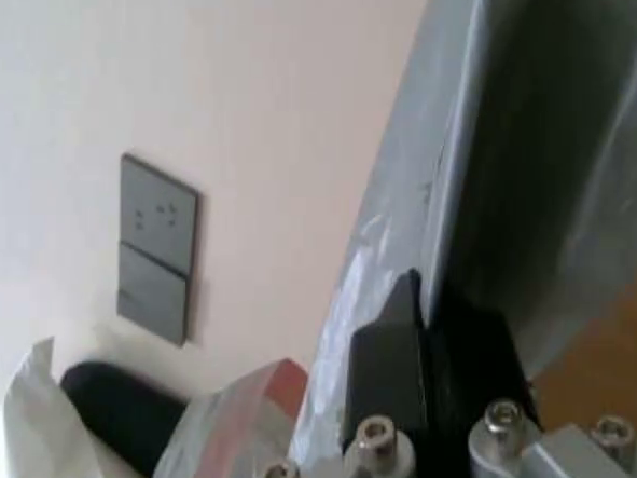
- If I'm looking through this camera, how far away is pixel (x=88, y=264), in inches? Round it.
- About 27 in.
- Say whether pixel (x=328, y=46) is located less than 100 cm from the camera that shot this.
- Yep
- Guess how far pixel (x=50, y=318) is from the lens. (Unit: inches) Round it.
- It's roughly 30 in from the lens.
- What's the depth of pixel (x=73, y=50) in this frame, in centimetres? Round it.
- Around 56 cm.
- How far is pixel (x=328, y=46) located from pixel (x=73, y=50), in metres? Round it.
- About 0.27 m, straight-line.
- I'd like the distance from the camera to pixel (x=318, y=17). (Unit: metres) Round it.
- Maybe 0.45 m.
